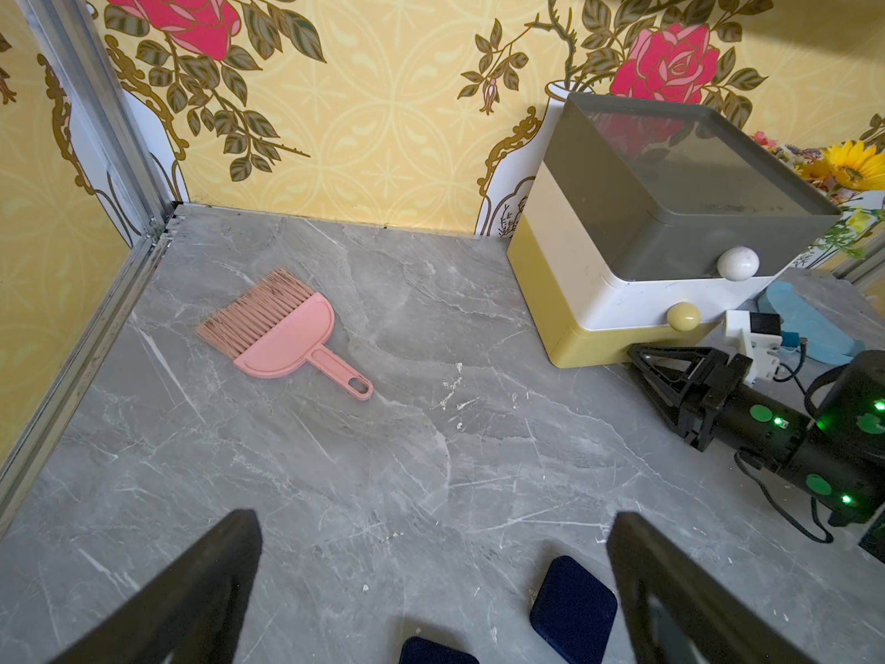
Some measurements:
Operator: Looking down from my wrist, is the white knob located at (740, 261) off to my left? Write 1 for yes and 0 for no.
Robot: 0
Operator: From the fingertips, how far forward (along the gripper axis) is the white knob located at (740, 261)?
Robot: About 24 centimetres along the axis.
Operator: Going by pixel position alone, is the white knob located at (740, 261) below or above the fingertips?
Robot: The white knob located at (740, 261) appears above the fingertips in the camera image.
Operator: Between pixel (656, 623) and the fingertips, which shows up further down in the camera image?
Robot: In the camera image, pixel (656, 623) appears further down.
